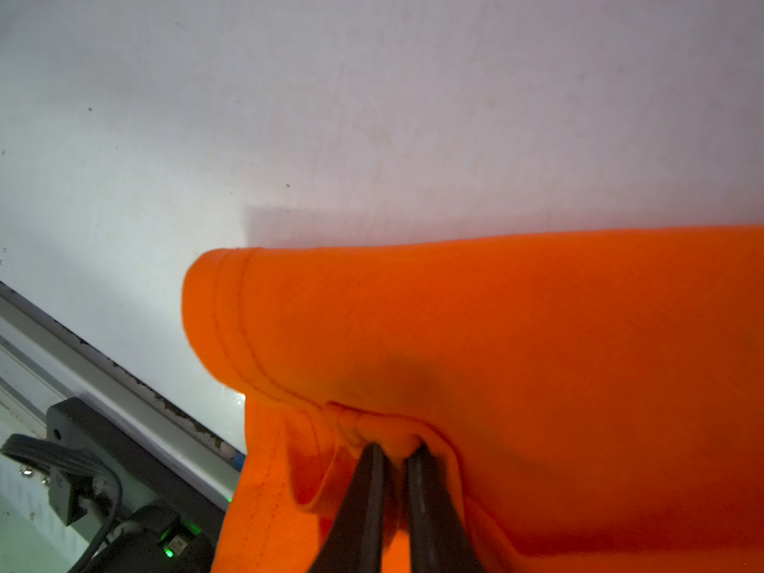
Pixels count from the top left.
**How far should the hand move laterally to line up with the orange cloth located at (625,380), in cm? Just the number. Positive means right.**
4.6

